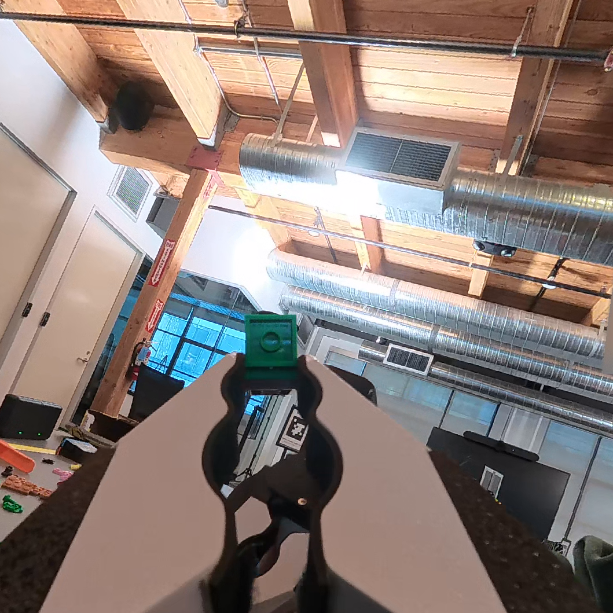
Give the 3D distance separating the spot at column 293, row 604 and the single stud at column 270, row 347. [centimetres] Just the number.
18.1

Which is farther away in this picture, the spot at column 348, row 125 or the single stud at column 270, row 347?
spot at column 348, row 125

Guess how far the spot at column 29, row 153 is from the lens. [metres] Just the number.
4.293

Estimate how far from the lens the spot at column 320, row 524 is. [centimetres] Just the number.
7.2

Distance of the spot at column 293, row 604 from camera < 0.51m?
yes

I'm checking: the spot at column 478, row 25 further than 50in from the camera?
yes

